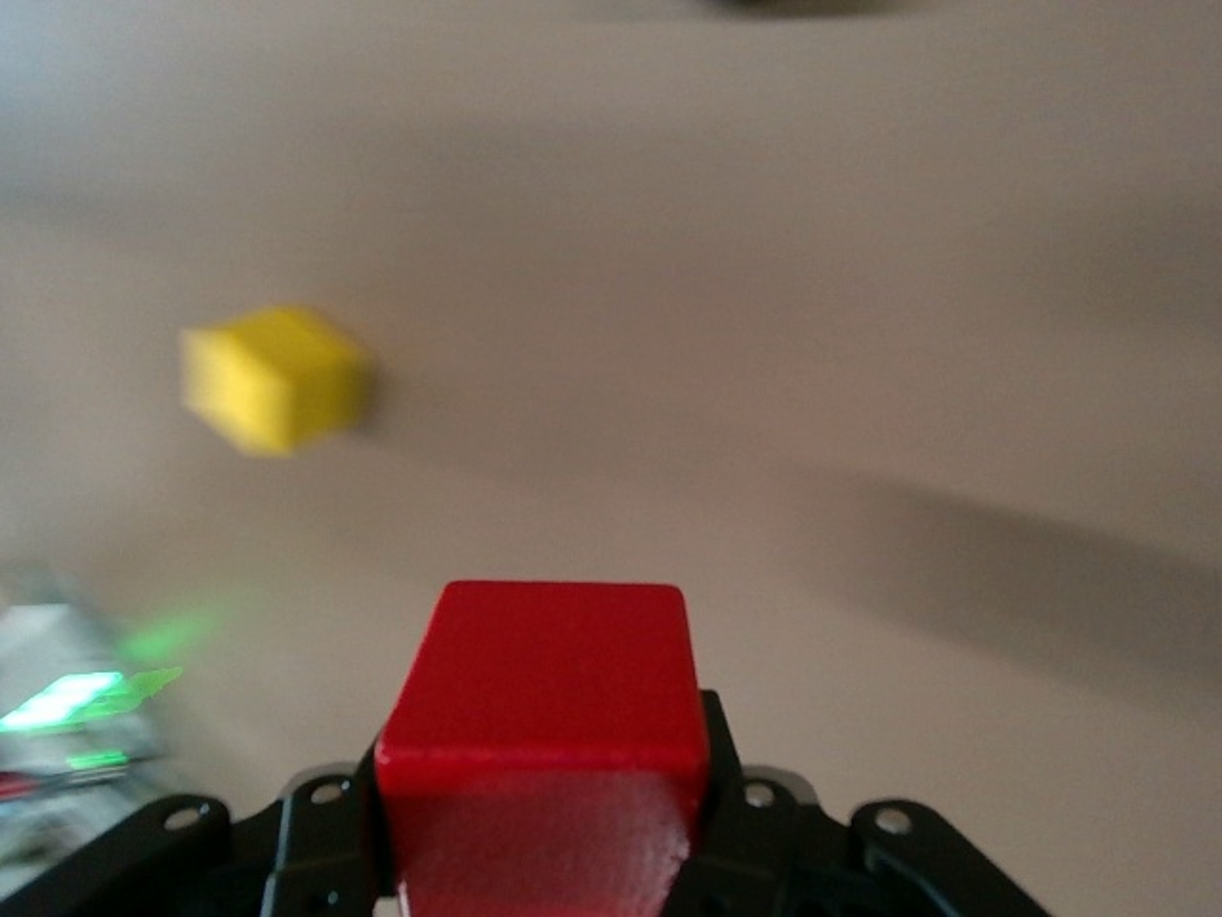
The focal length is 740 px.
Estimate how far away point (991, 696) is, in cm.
26.5
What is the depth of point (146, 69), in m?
0.352
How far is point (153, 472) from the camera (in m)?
0.530
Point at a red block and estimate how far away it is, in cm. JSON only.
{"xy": [545, 740], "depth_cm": 11.1}
